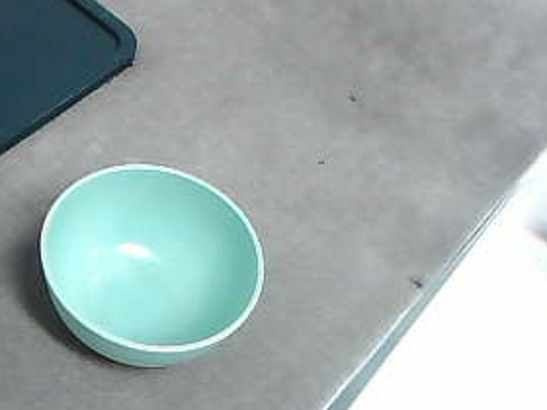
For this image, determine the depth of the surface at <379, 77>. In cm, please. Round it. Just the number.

68

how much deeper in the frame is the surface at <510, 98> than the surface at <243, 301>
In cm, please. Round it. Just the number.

22

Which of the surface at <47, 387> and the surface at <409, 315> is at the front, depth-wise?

surface at <47, 387>

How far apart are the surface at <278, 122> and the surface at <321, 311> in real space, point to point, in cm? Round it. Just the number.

15

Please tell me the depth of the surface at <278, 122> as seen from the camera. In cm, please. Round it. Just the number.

62

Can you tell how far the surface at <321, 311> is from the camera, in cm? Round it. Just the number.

53

